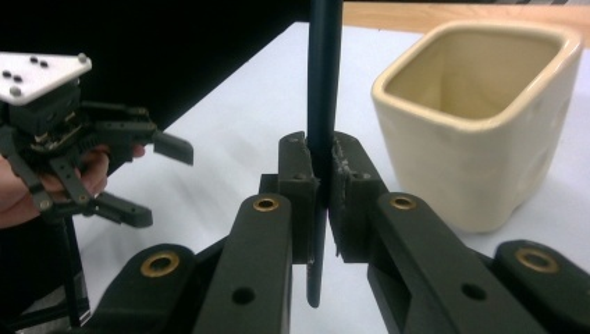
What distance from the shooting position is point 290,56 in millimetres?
487

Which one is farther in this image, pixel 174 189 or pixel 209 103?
pixel 209 103

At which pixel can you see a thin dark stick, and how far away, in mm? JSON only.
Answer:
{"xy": [320, 105], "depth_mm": 92}

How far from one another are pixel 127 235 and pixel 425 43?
1.222ft

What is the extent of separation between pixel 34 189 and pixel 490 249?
0.313m

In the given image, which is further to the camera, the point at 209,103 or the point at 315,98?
the point at 209,103

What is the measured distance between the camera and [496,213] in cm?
18.4

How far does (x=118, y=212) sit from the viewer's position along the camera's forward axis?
0.220 meters

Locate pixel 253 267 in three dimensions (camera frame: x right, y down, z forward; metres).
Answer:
(-0.007, 0.018, 0.054)

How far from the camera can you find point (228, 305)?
0.152 feet

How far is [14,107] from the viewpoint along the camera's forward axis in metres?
0.204

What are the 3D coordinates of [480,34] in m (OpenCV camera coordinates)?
(0.112, -0.080, 0.181)

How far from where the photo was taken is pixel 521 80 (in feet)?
0.588

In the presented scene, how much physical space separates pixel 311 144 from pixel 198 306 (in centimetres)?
5.9

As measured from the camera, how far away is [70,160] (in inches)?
9.51

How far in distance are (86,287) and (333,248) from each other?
0.952 ft

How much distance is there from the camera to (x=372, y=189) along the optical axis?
0.079 metres

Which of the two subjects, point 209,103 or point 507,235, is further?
point 209,103
